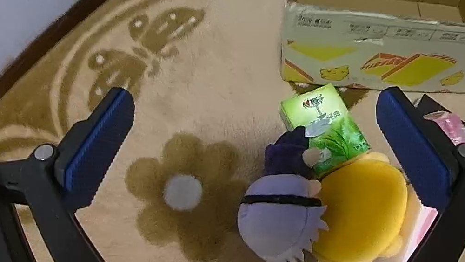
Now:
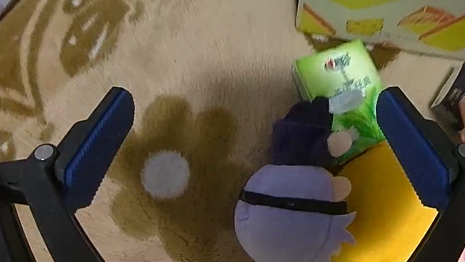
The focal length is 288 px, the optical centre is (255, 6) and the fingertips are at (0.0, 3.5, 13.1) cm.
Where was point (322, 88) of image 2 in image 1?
[301, 121]
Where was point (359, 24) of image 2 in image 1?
[330, 71]
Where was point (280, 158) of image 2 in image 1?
[270, 170]
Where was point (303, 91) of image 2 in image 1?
[287, 124]
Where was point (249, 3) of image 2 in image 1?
[246, 60]
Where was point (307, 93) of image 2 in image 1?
[290, 125]
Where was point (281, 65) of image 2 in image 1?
[272, 106]
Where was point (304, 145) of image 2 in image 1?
[287, 159]
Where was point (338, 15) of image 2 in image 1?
[313, 66]
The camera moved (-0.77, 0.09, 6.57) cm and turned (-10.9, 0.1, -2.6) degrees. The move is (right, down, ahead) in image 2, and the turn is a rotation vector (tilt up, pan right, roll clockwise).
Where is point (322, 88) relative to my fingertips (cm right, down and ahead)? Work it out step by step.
Match in image 1: (301, 121)
Lens distortion: small
With the camera's turn undone = (301, 121) rotated by (10.9, -0.1, 2.6) degrees = (294, 63)
Parallax in x = 294 − 322 = -28 px
Pixels from centre = 294 − 255 = 39 px
Depth = (focal length × move right − pixels from centre × move ahead) / parallax = (288 × (-0.77) − 39 × 6.57) / (-28) = (-221.76 − 256.23) / (-28) = -477.99 / (-28) = 17.1 cm
Right of the camera ≈ 4.2 cm
Down from the camera ≈ 5.1 cm
From the fingertips = (right, down, depth) − fingertips = (4.2, 5.1, 17.1) − (0.0, 3.5, 13.1) = (4.2, 1.6, 4.0) cm
Between the fingers? no
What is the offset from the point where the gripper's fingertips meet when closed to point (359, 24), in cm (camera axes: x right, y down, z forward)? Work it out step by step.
Match in image 1: (330, 71)
Lens distortion: small
With the camera's turn undone = (330, 71) rotated by (10.9, -0.1, 2.6) degrees = (326, 18)
Parallax in x = 326 − 359 = -33 px
Pixels from centre = 326 − 255 = 71 px
Depth = (focal length × move right − pixels from centre × move ahead) / parallax = (288 × (-0.77) − 71 × 6.57) / (-33) = (-221.76 − 466.47) / (-33) = -688.23 / (-33) = 20.9 cm
Right of the camera ≈ 7.9 cm
Down from the camera ≈ 1.4 cm
From the fingertips = (right, down, depth) − fingertips = (7.9, 1.4, 20.9) − (0.0, 3.5, 13.1) = (7.9, -2.1, 7.8) cm
Between the fingers? no
